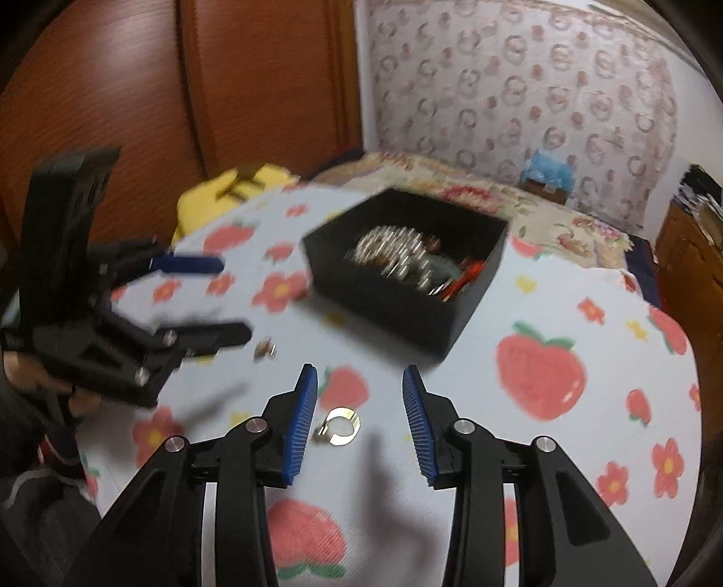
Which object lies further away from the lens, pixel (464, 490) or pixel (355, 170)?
Between pixel (464, 490) and pixel (355, 170), the more distant from the lens is pixel (355, 170).
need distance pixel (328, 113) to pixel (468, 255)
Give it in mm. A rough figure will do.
Pixel (468, 255) lies at a distance from pixel (328, 113) of about 1202 mm.
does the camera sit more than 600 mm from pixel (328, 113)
Yep.
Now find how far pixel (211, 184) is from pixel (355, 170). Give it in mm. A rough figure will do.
From pixel (355, 170) to pixel (211, 184) it is 682 mm.
